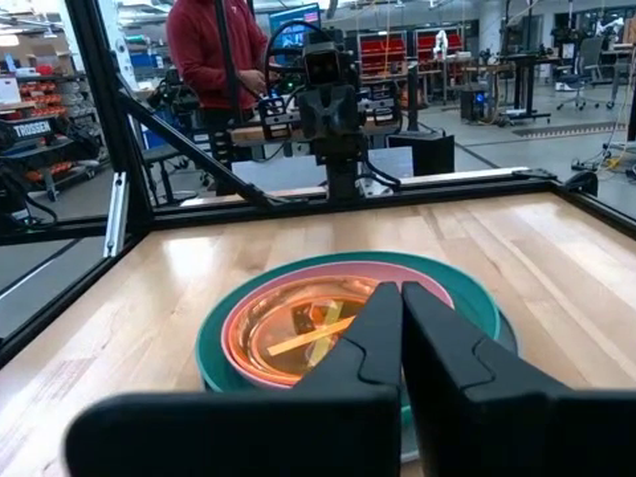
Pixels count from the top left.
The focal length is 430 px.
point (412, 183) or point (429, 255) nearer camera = point (429, 255)
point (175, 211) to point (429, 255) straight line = 47.7 cm
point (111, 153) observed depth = 72.7 cm
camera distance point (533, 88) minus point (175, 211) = 431.3 cm
